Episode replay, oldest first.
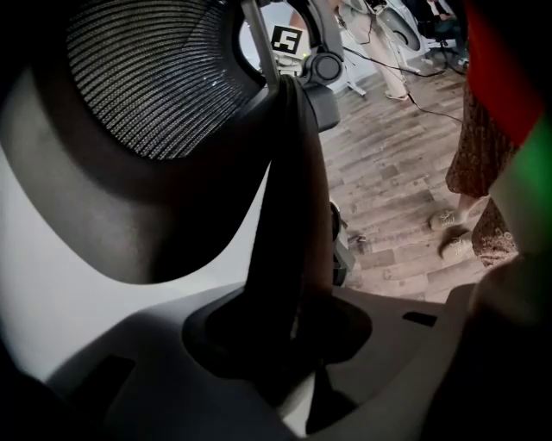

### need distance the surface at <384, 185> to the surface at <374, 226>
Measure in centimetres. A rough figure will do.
It's about 34cm.

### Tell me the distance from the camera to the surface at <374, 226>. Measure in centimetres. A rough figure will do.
The depth is 80cm.

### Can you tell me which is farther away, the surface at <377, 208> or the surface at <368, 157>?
The surface at <368, 157> is further away.

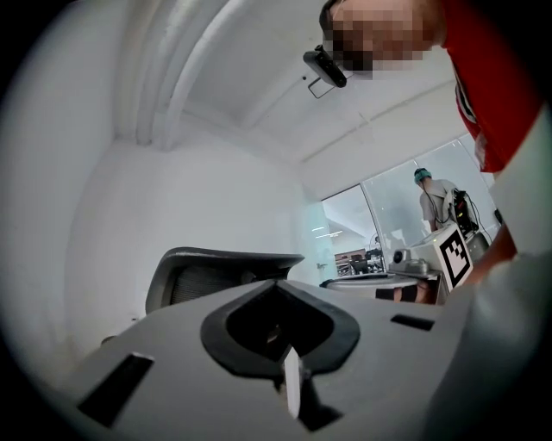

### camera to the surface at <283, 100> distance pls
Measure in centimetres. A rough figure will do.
Estimated at 182cm.

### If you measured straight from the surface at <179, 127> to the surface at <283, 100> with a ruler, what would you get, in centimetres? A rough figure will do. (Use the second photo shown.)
178cm

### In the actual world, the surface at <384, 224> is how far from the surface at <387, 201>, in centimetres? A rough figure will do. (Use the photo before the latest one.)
Approximately 18cm.

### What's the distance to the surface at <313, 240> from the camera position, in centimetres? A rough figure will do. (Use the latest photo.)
215cm from the camera.

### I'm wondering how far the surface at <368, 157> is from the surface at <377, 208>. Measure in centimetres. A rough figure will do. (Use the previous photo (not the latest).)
That's roughly 52cm.

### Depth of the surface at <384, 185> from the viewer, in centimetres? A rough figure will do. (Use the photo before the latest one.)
Roughly 81cm.

